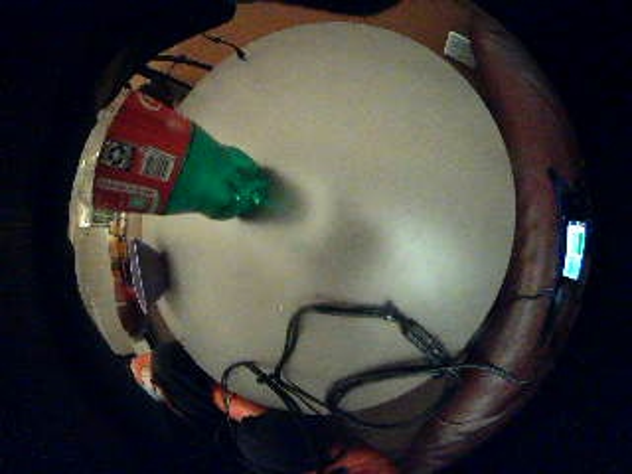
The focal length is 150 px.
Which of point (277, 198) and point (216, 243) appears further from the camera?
point (216, 243)

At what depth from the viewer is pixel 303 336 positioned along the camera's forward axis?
5.04 inches

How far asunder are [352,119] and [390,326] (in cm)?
18.7

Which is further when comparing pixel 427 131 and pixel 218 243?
pixel 218 243

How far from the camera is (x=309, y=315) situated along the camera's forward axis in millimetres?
128

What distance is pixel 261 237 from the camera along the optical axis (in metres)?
0.143

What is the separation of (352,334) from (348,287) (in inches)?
1.89

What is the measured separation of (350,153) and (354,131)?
0.074 ft

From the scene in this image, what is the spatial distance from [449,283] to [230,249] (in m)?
0.219

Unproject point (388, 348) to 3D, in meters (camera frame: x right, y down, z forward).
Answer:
(0.061, 0.109, 0.104)

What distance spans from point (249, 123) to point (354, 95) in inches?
5.17

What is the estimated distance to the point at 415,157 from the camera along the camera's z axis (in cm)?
9.9

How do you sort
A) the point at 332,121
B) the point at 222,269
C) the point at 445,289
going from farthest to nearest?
the point at 222,269
the point at 332,121
the point at 445,289

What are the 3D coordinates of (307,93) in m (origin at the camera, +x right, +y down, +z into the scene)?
(-0.016, -0.153, 0.132)

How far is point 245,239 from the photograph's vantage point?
0.150 m

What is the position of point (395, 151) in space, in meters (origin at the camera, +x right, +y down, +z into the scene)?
(0.061, -0.063, 0.105)

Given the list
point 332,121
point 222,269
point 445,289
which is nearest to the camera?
point 445,289

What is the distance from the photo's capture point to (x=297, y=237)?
0.430 ft

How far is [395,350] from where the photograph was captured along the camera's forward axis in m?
0.101

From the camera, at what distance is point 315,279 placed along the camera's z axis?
12.5cm

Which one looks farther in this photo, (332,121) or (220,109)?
(220,109)

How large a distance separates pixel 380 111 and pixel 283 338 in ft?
0.808

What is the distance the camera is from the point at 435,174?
3.72 inches
